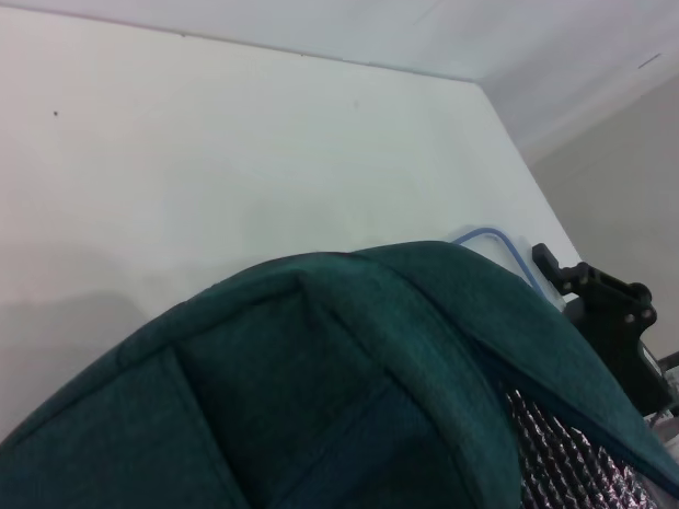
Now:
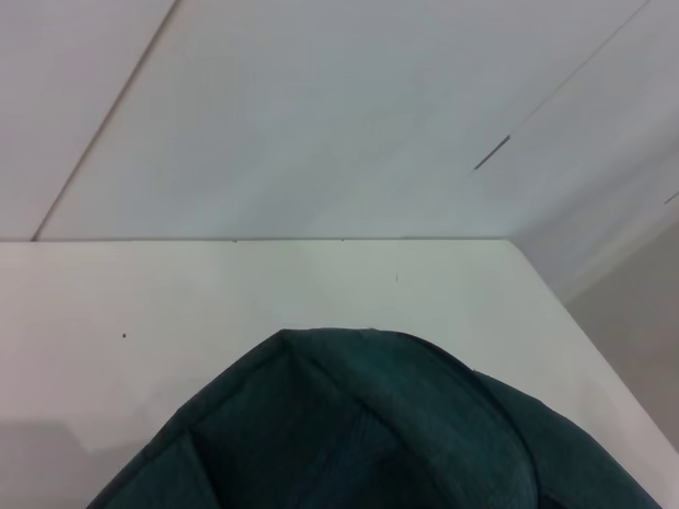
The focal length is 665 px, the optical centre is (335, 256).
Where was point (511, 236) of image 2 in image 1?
[479, 81]
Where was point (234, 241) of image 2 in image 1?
[184, 36]
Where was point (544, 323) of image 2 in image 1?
[500, 169]
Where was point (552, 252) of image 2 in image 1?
[519, 105]
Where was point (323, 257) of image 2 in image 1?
[280, 70]
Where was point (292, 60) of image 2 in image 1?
out of view
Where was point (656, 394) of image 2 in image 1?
[597, 259]
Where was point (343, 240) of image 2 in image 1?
[303, 55]
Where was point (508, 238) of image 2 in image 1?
[476, 81]
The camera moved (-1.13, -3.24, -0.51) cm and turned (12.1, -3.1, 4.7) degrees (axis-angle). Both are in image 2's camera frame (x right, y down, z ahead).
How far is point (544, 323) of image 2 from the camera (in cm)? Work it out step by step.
Same point in image 1: (500, 169)
Lens distortion: small
With the camera's turn undone = (500, 169) rotated by (-12.1, 3.1, -4.7) degrees = (535, 295)
Parallax in y = 295 − 323 = -28 px
Pixels from centre = 295 − 256 = 39 px
Depth = (focal length × move down − pixels from centre × move ahead) / parallax = (665 × (-3.24) − 39 × (-0.51)) / (-28) = (-2154.6 − (-19.89)) / (-28) = -2134.71 / (-28) = 76.2 cm
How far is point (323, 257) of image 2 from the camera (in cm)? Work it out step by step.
Same point in image 1: (280, 70)
Lens distortion: small
With the camera's turn undone = (280, 70) rotated by (-12.1, 3.1, -4.7) degrees = (309, 219)
Parallax in y = 219 − 257 = -38 px
Pixels from centre = 219 − 256 = -37 px
Depth = (focal length × move down − pixels from centre × move ahead) / parallax = (665 × (-3.24) − (-37) × (-0.51)) / (-38) = (-2154.6 − 18.87) / (-38) = -2173.47 / (-38) = 57.2 cm
